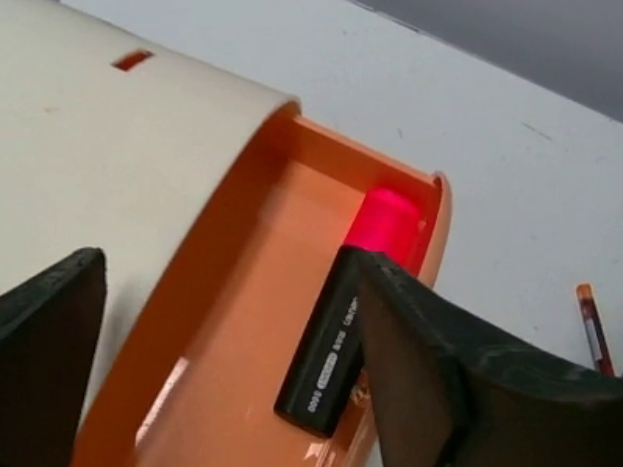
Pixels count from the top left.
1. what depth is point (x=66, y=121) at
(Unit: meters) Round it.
0.19 m or so.
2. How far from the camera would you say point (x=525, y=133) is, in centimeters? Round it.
Approximately 55 cm.
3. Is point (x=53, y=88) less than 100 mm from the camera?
nope
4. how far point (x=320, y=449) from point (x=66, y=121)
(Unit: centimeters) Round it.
That's roughly 15 cm.
